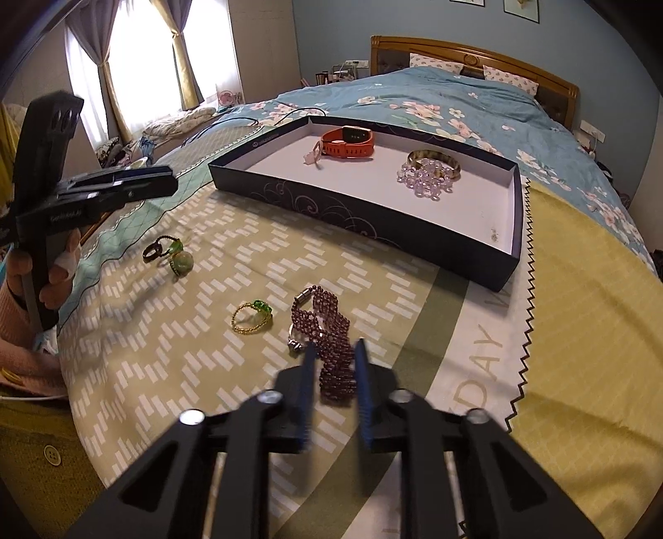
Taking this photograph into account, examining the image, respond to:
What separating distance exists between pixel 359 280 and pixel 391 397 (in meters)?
0.093

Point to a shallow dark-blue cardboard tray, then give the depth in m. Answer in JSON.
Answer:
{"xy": [365, 216], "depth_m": 0.168}

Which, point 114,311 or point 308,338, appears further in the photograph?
point 114,311

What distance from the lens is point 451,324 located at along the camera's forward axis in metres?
0.134

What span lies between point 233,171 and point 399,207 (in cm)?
15.9

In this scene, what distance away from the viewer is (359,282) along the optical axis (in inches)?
6.24

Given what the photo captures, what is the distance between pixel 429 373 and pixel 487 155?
260mm

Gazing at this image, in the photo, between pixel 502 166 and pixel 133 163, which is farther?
pixel 133 163

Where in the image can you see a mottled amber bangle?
(433, 160)

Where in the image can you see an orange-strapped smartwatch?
(350, 142)

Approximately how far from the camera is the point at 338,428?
0.346 ft

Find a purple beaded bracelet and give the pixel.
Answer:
(327,340)

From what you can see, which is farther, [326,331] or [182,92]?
[182,92]

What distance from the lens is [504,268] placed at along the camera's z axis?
12.9 cm

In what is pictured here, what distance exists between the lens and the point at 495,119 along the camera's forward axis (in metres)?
0.761

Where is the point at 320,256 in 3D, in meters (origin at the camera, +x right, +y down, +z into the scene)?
(-0.009, -0.021, 0.174)

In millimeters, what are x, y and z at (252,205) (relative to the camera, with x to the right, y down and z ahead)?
(-76, -77, 224)

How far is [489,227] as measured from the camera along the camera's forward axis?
0.185 meters

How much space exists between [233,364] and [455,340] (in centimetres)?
12.4

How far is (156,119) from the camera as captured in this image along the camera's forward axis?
5.115ft

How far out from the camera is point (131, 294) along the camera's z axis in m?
0.167
